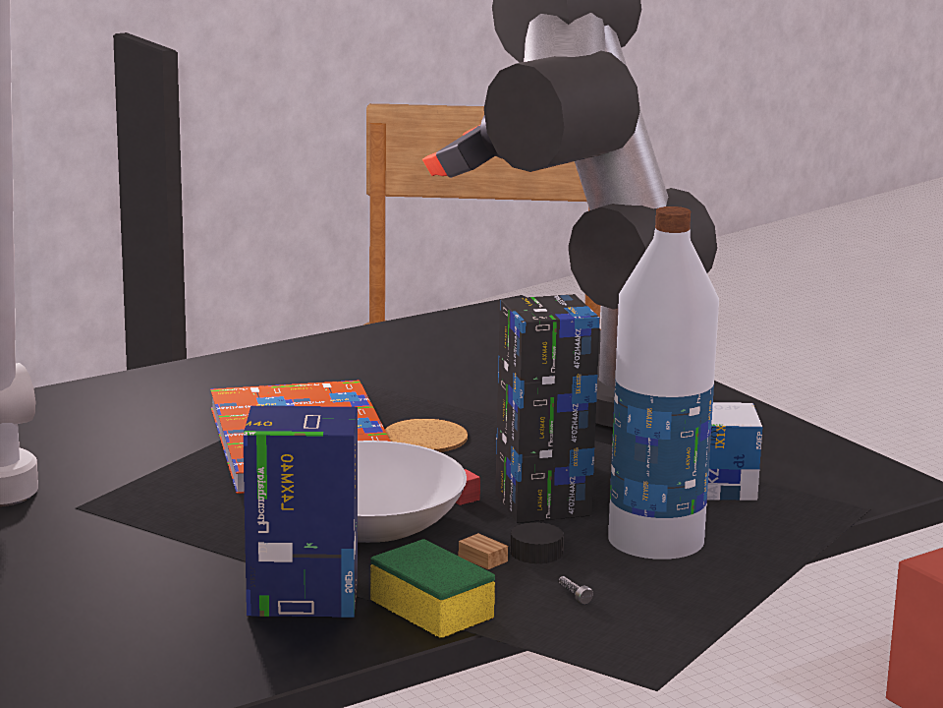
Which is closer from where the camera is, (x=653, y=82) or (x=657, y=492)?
(x=657, y=492)

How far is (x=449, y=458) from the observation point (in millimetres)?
1893

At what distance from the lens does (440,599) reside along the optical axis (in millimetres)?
1637

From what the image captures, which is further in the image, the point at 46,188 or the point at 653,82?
the point at 653,82

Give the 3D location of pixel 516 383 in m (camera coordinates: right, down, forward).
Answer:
(0.041, 0.027, 1.840)

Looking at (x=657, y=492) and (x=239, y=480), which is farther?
(x=239, y=480)

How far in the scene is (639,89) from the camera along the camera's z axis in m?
5.438

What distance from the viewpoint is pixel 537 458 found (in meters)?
1.856

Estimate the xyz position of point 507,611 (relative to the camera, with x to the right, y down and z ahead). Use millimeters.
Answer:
(30, 217, 1700)

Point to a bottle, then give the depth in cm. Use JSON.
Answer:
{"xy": [663, 397], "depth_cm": 175.3}

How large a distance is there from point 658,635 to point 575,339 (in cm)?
30.2

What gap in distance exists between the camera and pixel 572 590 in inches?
67.81

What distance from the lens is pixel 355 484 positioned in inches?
65.57

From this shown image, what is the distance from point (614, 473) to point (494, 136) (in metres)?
0.395

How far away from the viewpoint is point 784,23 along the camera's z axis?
5.792m

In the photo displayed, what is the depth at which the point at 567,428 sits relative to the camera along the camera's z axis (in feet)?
6.083

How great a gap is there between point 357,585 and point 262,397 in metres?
0.425

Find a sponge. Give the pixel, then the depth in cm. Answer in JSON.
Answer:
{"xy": [432, 588], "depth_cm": 164.5}

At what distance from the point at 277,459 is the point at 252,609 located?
0.449 feet
